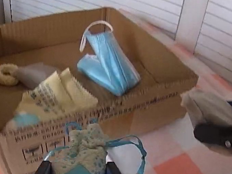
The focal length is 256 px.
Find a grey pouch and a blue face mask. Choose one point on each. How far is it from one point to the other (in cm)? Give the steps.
Grey pouch: at (33, 74), depth ≈ 34.7 cm
Blue face mask: at (108, 68), depth ≈ 33.4 cm
Offset in the image plane ≈ 10.2 cm
Depth offset = 34.7 - 33.4 = 1.3 cm
Distance = √(offset in the image plane² + depth offset²) = √(10.2² + 1.3²) = 10.3 cm
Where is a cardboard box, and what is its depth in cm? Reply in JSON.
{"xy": [82, 116], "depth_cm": 24.7}
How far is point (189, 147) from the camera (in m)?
0.31
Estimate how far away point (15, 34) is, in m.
0.42
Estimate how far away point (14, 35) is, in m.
0.42
